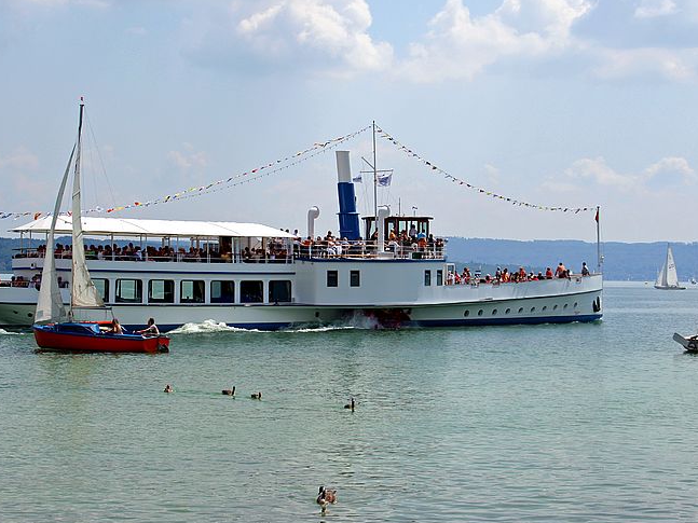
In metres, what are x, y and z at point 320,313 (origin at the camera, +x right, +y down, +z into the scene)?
(-1.73, 3.20, 70.53)

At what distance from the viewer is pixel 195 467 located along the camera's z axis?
2634 cm

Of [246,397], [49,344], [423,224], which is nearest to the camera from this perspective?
[246,397]

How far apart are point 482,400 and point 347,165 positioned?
3791cm

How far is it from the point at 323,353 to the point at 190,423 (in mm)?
22699

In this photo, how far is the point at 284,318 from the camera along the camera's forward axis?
6923cm

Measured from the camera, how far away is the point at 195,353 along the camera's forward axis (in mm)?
54049

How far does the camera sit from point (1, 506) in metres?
22.2

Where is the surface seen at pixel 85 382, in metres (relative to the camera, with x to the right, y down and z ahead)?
(-9.84, 4.52, 42.78)

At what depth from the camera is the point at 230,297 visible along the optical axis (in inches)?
2658

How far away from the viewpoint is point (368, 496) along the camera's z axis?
76.5ft

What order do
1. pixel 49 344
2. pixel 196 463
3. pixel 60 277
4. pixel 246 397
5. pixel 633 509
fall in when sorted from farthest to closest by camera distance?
pixel 60 277 > pixel 49 344 > pixel 246 397 > pixel 196 463 > pixel 633 509

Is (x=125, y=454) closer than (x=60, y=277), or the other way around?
(x=125, y=454)

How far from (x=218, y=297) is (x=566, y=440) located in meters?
38.9

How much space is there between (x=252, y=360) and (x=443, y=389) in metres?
11.8

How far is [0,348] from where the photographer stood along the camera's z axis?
54.4 meters

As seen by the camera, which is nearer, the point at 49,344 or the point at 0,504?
the point at 0,504

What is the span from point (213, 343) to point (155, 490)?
35464 mm

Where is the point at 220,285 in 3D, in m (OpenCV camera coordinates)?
(-7.55, 1.40, 67.35)

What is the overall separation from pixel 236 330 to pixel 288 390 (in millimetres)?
25951

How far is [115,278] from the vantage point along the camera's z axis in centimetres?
6362

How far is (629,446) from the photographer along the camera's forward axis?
97.5ft

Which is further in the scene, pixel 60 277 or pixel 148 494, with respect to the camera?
pixel 60 277
